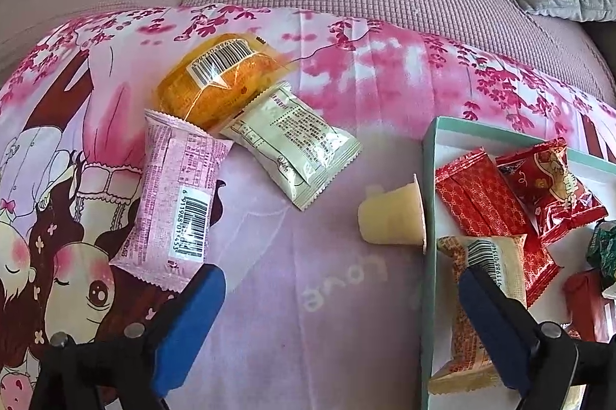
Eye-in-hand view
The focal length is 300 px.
> open gripper how much for the beige barcode packet near column 301, row 151 in centimetres? Round it. Leave out the unit.
5
> Quick one: depth of the pink packet near column 165, row 248 in centimetres? Round it. Leave out the unit.
13
> Of the orange packet near column 223, row 74 and the cartoon-printed cloth, which lies nearer to the camera?
cartoon-printed cloth
> Looking at this photo, what's the depth of the beige barcode packet near column 301, row 151 in centimetres? Round it. Leave out the unit.
19
